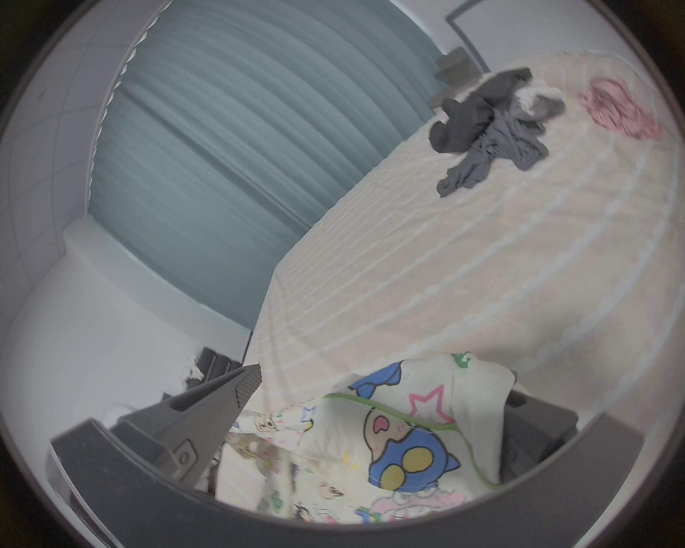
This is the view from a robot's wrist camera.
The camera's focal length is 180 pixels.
Please report how much more distance separates the camera from the spot at pixel (244, 197) than from the spot at pixel (418, 273).
0.966 metres
In terms of distance to the camera, which is greater: the spot at pixel (359, 106) or the spot at pixel (232, 318)?
the spot at pixel (232, 318)
How far does the camera sit from the spot at pixel (312, 343)?
0.432 metres
Of the spot at pixel (279, 247) and the spot at pixel (441, 180), which lies nearer to the camera?
the spot at pixel (441, 180)
